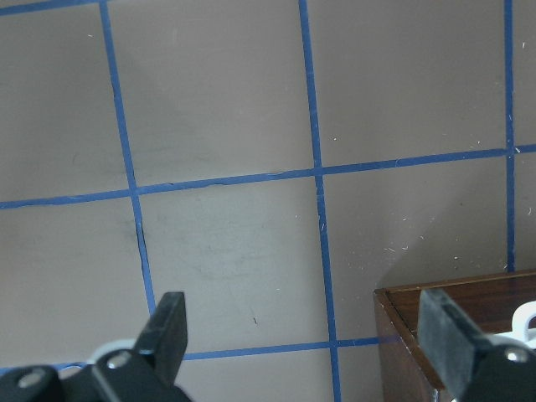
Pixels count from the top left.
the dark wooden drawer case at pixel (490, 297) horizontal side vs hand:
right
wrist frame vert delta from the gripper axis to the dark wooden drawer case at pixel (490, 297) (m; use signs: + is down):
0.129
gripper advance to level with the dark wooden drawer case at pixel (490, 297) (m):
0.269
